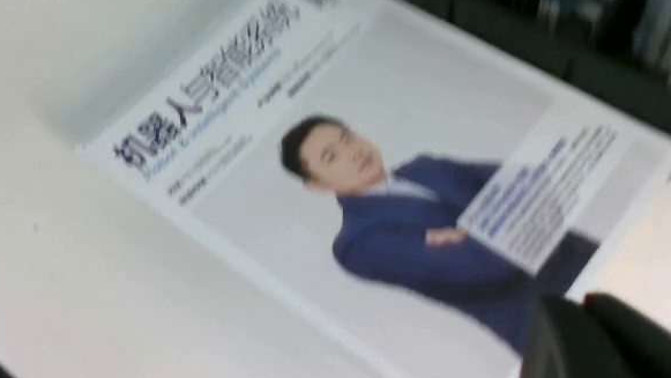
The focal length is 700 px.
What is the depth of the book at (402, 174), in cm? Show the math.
Real size ~ 28.2 cm
Opposite edges: (206, 32), (564, 291)
Apparent size = sqrt((564 - 206)**2 + (291 - 32)**2) = 442 px
Depth = focal length * real size / apparent size = 700 * 28.2 / 442 = 44.7 cm
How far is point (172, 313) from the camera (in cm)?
42.7
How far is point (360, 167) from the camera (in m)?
0.427
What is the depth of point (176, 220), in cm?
43.2
